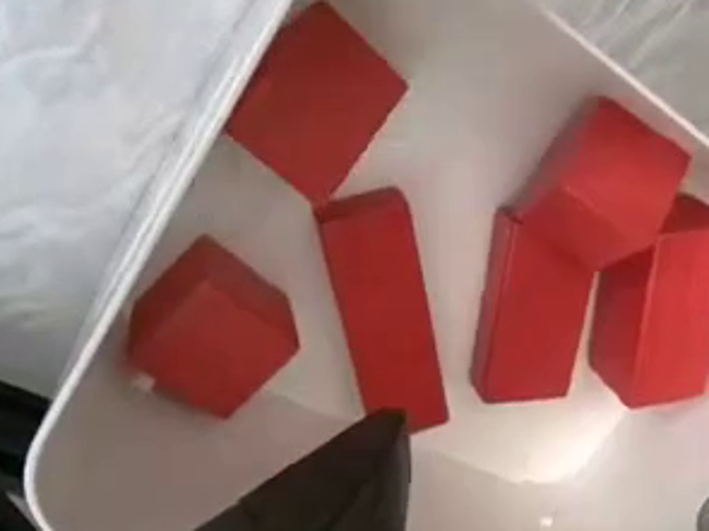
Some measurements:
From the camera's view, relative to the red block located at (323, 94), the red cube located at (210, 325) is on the left.
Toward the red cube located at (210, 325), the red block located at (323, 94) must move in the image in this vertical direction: down.
